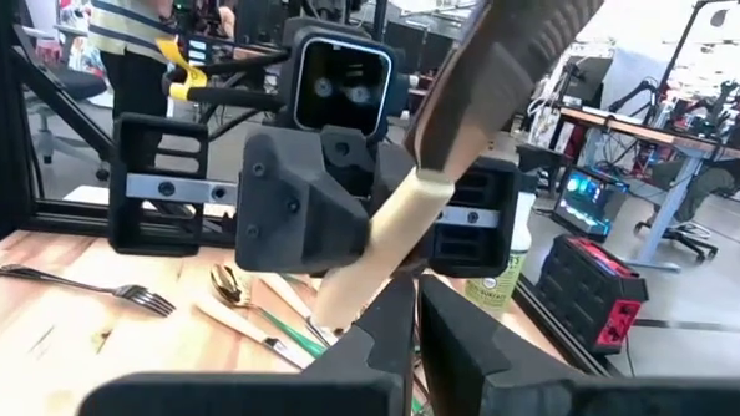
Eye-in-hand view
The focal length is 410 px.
<question>In this image, is the slim cream-handled utensil at (518, 33) less than 0.1 m from the tips of the fingers?
Options: Yes | No</question>
<answer>Yes</answer>
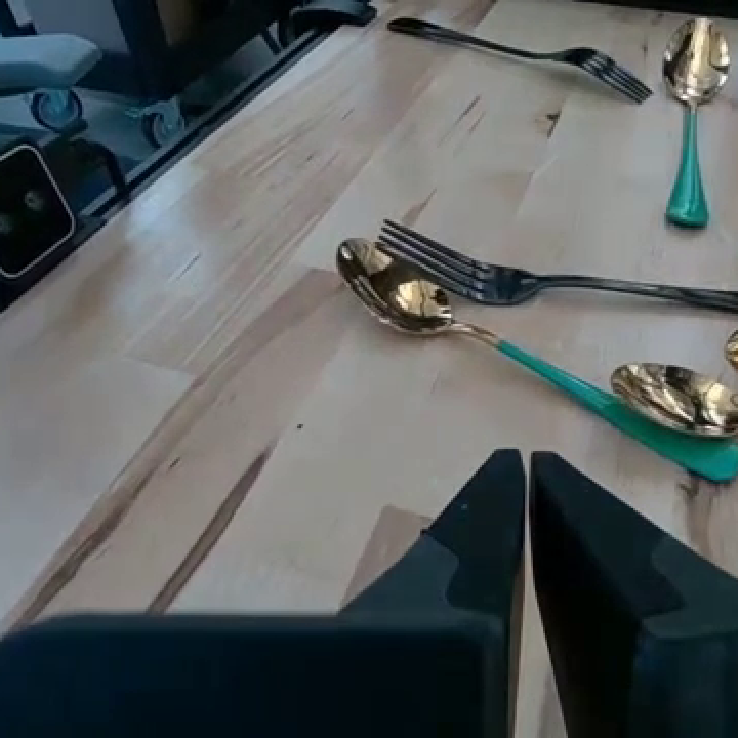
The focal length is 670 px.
<question>In this image, is the slim dark utensil at (585, 58) less than 0.67 m from the tips of the fingers?
Options: No | Yes</question>
<answer>Yes</answer>
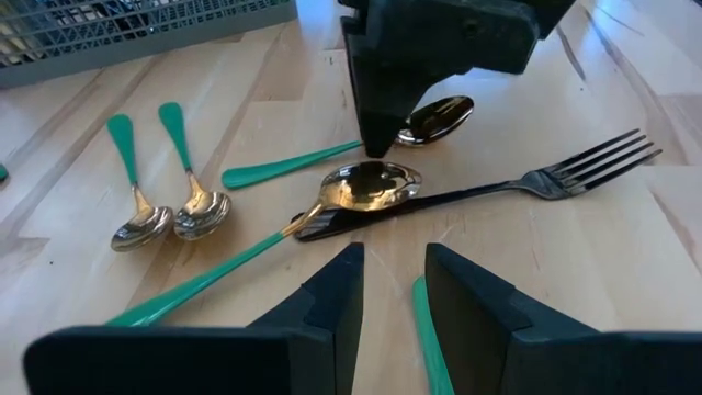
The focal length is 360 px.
<question>In this image, is the green-handled spoon at (149, 223) less than 0.12 m from the tips of the fingers?
Options: Yes | No</question>
<answer>No</answer>
